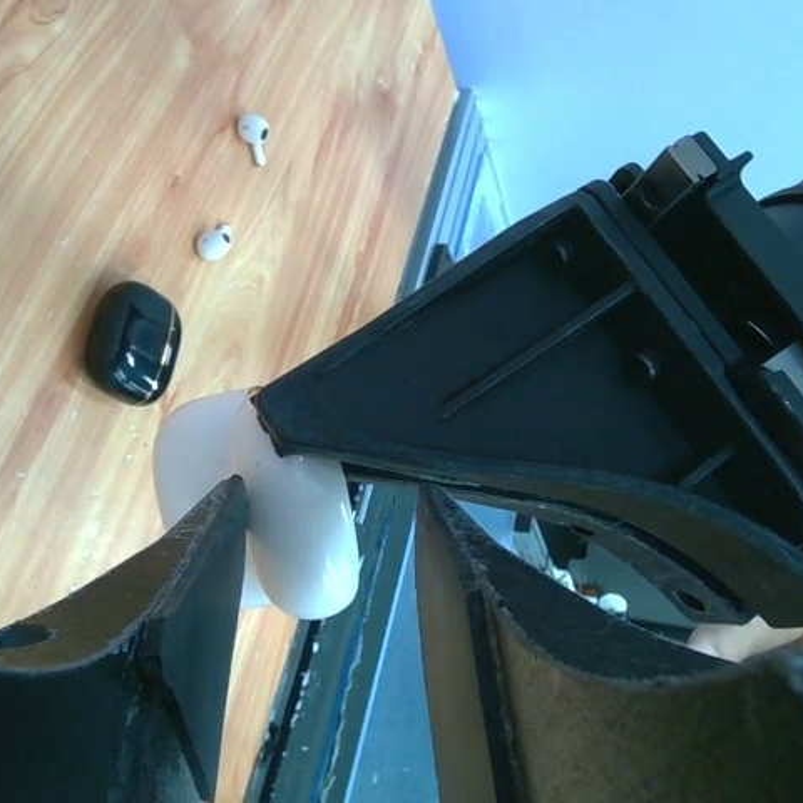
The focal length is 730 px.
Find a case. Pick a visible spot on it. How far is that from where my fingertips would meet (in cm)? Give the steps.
Where the fingertips would meet: pixel (329, 493), depth ≈ 14.9 cm
Case: pixel (281, 544), depth ≈ 15.1 cm
Forward = object depth − fingertip depth = 15.1 − 14.9 = 0.2 cm
Right of the fingertips ≈ -1.0 cm
Down from the fingertips ≈ 1.1 cm
Total distance = √(forward² + right² + down²) = √(0.2² + (-1.0)² + 1.1²) = 1.5 cm
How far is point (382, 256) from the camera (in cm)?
60.2
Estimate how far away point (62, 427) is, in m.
0.31
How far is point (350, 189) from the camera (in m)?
0.55
